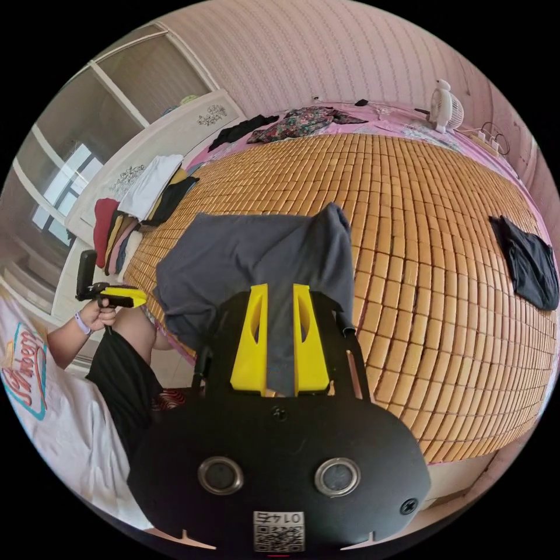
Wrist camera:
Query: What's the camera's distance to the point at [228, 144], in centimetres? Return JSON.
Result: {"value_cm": 87.0}
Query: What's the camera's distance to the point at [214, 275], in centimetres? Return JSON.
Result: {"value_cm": 30.9}
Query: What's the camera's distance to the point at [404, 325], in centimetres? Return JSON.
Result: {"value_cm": 16.4}
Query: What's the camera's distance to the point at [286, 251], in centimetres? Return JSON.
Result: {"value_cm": 25.9}
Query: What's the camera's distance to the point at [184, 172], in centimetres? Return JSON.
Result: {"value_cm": 59.9}
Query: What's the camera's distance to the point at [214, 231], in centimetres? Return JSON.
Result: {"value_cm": 36.6}
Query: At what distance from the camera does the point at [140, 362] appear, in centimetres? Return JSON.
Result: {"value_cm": 32.5}
